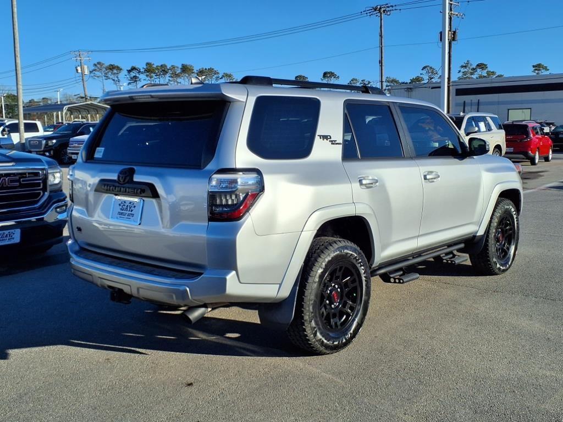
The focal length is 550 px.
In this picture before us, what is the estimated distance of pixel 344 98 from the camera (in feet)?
14.2

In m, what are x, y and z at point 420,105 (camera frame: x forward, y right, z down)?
(5.24, 1.32, -1.00)

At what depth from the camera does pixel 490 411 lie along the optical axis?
323 cm

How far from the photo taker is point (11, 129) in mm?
26500

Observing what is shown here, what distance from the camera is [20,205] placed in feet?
21.0

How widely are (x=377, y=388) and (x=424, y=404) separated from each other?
316 mm

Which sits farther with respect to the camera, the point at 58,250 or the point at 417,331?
the point at 58,250

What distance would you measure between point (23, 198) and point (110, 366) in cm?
337

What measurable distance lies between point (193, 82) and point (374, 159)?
1.54 meters

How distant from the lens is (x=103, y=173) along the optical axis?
393cm

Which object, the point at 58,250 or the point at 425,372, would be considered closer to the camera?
the point at 425,372

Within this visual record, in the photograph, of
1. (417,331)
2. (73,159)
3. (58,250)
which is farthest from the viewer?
(73,159)

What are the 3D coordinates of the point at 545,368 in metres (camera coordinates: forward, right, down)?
(3.77, 1.80, 1.08)

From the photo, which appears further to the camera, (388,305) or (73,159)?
(73,159)

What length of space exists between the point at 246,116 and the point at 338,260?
1.23 metres

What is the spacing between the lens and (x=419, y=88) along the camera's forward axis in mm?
58125

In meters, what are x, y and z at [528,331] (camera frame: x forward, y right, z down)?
(4.45, 1.99, 0.97)

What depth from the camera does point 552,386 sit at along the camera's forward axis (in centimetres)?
352

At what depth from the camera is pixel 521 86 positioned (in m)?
59.5

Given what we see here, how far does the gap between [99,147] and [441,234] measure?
10.2 feet

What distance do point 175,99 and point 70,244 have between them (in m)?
1.51

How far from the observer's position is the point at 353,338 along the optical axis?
4.18 m

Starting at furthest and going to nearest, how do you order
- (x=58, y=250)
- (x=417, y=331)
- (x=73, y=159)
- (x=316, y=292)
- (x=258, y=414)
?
(x=73, y=159)
(x=58, y=250)
(x=417, y=331)
(x=316, y=292)
(x=258, y=414)
